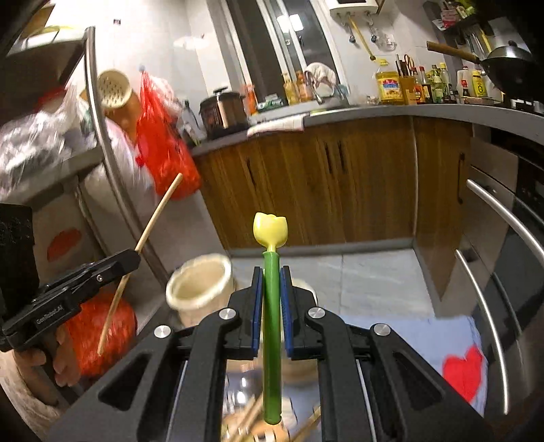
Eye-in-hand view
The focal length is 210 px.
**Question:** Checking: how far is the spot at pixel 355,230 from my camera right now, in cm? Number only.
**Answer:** 106.7

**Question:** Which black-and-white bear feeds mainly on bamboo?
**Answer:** The giant panda

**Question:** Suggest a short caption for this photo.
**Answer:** Robot gripper at work in a kitchen

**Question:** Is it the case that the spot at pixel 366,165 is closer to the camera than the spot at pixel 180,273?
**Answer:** No.

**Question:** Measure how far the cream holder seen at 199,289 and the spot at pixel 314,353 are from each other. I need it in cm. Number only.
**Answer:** 20.7

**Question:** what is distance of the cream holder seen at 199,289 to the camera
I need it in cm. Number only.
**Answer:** 24.1

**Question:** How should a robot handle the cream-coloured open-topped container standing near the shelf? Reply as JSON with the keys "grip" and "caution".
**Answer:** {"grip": "hold it gently but firmly around the sides or by the rim", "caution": "keep it upright and avoid knocking it, as it may be breakable"}

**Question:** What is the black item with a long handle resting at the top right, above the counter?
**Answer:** A pan or wok

